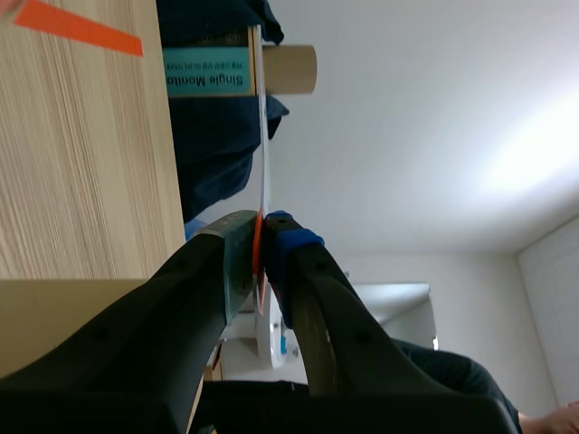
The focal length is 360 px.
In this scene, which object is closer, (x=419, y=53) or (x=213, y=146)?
(x=213, y=146)

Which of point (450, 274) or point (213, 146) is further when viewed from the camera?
point (450, 274)

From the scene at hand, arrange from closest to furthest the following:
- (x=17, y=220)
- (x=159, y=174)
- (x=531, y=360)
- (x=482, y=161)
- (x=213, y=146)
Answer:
(x=17, y=220) → (x=159, y=174) → (x=213, y=146) → (x=482, y=161) → (x=531, y=360)

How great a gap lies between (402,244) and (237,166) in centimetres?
194.9

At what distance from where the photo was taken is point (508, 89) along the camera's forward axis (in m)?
1.162

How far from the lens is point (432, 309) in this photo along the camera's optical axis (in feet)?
8.004

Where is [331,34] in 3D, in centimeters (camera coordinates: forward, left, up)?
(99.8, -10.3, 51.1)

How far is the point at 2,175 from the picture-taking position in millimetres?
206

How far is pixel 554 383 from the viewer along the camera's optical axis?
7.288 ft

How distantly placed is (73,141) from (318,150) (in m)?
1.252

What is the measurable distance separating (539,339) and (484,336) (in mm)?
349

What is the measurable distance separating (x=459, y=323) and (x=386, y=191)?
1263 mm

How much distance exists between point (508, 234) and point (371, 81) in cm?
161.0

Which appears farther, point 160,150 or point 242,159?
point 242,159

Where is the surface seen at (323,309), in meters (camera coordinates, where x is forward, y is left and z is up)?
(0.074, -0.006, -0.020)

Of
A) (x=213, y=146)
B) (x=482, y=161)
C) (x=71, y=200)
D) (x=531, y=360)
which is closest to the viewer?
(x=71, y=200)

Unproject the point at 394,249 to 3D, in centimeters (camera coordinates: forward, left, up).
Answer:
(245.6, -69.1, -23.7)

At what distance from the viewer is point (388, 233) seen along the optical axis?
87.34 inches

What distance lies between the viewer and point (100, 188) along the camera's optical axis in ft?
1.007

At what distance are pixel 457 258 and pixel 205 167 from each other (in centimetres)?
238.8

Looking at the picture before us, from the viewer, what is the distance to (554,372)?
7.267 feet

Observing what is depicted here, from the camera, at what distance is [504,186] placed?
5.560 feet

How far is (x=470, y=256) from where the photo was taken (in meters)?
2.532
